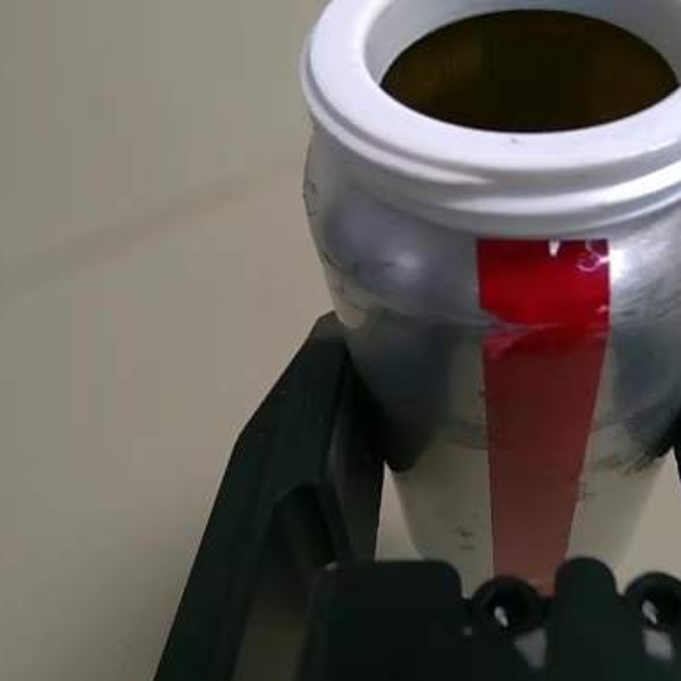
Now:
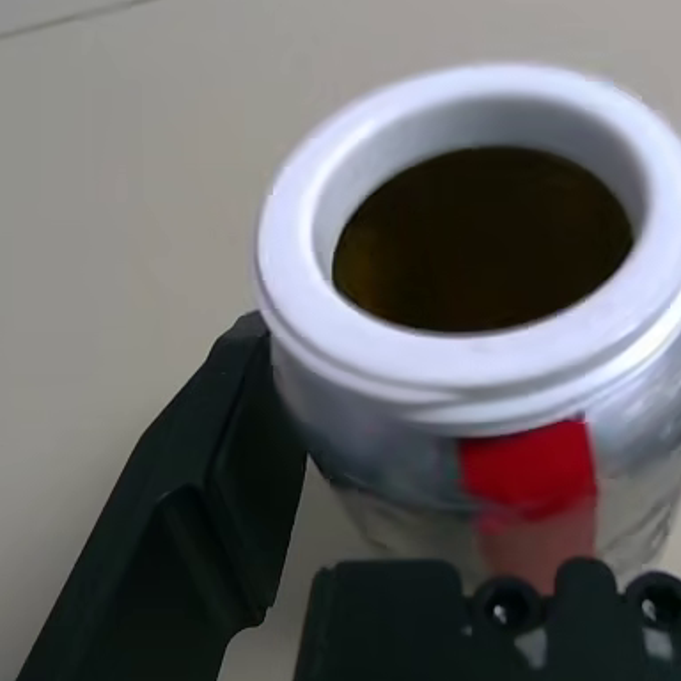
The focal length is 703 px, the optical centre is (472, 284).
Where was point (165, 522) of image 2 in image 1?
on the gripper
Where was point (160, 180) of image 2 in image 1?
[135, 428]
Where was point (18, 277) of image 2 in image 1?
[14, 545]
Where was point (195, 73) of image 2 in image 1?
[161, 305]
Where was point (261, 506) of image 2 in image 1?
on the gripper
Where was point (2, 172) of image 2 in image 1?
out of view
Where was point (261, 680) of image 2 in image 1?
out of view
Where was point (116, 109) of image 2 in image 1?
[92, 350]
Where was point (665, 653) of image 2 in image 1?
on the gripper
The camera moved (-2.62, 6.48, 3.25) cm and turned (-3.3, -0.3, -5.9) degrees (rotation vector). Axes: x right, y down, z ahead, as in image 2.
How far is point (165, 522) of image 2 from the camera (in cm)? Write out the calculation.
Same point in image 1: it moves with the camera, so can't triangulate
Depth ≈ 7.6 cm
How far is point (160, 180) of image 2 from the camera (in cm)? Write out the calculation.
Same point in image 1: (135, 428)
Lens distortion: small
With the camera's turn undone = (135, 428) rotated by (3.3, 0.3, 5.9) degrees = (132, 351)
Shift in y = 351 − 180 = 171 px
Pixels from centre = 351 − 284 = 67 px
Depth = (focal length × move down − pixels from centre × move ahead) / shift = (703 × 6.48 − 67 × 3.25) / 171 = (4555.44 − 217.75) / 171 = 4337.69 / 171 = 25.4 cm
